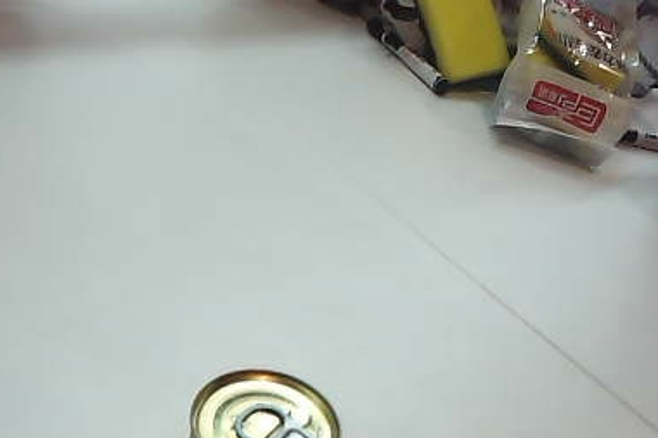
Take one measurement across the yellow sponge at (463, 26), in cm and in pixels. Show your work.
True size ≈ 7.3 cm
Edge pixels: (429, 37), (495, 17)
Size in the image = sqrt((495 - 429)^2 + (37 - 17)^2) = 69 px
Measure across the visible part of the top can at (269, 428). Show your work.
True size ≈ 5.3 cm
Edge pixels: (191, 428), (338, 428)
Size in the image = 338 - 191 = 147 px
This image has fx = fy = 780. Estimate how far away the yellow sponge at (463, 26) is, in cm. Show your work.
Depth = focal length * true size / size in the image = 780 * 7.3 / 69 = 82.5 cm
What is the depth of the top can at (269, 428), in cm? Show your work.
Depth = focal length * true size / size in the image = 780 * 5.3 / 147 = 28.1 cm
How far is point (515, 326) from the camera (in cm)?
54.3
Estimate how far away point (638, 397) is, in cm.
51.7
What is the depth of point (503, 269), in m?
0.592
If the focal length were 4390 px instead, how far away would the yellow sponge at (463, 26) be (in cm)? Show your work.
Depth = focal length * true size / size in the image = 4390 * 7.3 / 69 = 464.4 cm
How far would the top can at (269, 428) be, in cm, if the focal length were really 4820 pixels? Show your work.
Depth = focal length * true size / size in the image = 4820 * 5.3 / 147 = 173.8 cm
